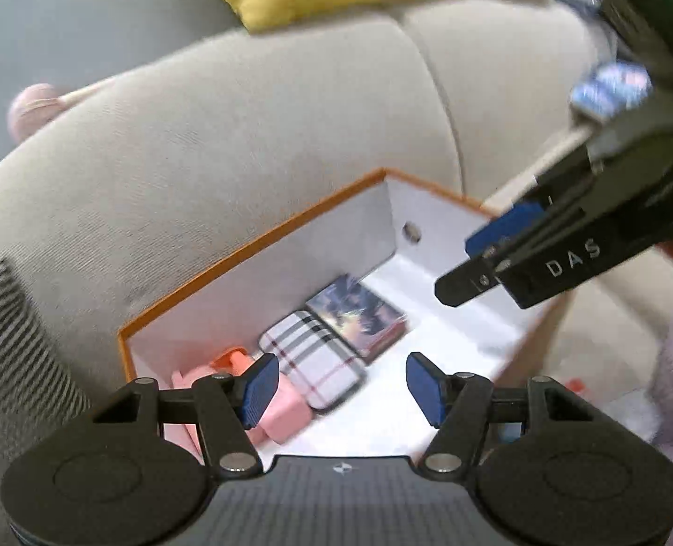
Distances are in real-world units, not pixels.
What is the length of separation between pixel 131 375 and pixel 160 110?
0.228 meters

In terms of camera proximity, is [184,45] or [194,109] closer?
[194,109]

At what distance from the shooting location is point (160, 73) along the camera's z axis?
0.884 ft

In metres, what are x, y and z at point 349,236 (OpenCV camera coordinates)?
(0.013, -0.038, 0.366)

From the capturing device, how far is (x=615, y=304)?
0.977ft

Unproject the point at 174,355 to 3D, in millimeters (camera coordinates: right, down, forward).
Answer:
(-150, 76, 296)

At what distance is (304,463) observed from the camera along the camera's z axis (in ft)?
0.200

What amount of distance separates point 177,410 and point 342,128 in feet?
1.089

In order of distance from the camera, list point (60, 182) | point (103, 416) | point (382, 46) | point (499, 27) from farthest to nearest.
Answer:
point (499, 27), point (382, 46), point (60, 182), point (103, 416)

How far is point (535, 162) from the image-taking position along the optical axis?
0.523m

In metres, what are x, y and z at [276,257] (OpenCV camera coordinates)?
(-0.056, -0.014, 0.327)

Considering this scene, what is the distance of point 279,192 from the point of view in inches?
13.25

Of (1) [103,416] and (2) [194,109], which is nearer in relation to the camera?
(1) [103,416]

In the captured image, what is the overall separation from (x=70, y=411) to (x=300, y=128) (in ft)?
1.093

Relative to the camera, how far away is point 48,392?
18.5cm

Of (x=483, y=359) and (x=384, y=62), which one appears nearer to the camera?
(x=483, y=359)

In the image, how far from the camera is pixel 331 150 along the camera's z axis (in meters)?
0.353

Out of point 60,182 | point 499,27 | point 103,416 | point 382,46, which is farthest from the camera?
point 499,27

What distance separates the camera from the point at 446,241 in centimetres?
33.0

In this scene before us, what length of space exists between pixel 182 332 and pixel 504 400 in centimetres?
28.2

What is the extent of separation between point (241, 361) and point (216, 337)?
3.5cm

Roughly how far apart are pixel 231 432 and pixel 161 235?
264 mm

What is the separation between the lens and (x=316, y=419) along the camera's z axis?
0.948 ft
